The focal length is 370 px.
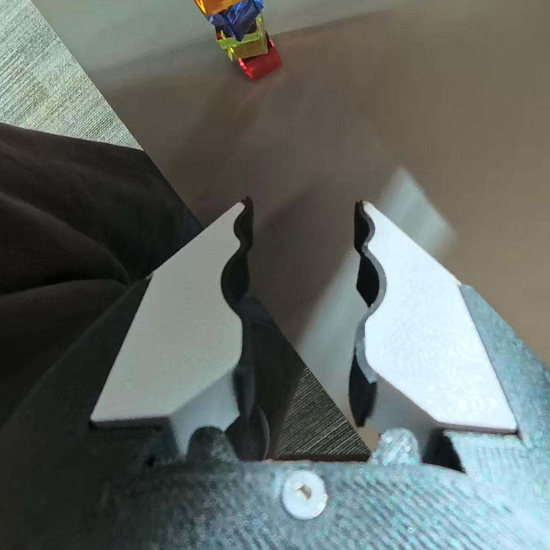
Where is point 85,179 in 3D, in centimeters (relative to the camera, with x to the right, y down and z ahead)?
(-15.7, -8.4, 32.0)

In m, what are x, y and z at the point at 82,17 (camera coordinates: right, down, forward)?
(-0.143, -0.196, 0.272)

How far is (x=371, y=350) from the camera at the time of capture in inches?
2.99

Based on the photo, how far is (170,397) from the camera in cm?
7.0

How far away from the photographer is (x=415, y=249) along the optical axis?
0.101 m

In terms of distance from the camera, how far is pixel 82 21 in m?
0.273

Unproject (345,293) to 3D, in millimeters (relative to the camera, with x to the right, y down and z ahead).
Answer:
(47, 9, 242)

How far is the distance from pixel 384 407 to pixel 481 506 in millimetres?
24

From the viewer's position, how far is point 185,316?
0.086 m

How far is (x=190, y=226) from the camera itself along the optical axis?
465mm

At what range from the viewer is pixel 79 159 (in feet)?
1.093

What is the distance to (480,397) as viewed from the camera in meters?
0.066

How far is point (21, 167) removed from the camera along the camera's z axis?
0.265m
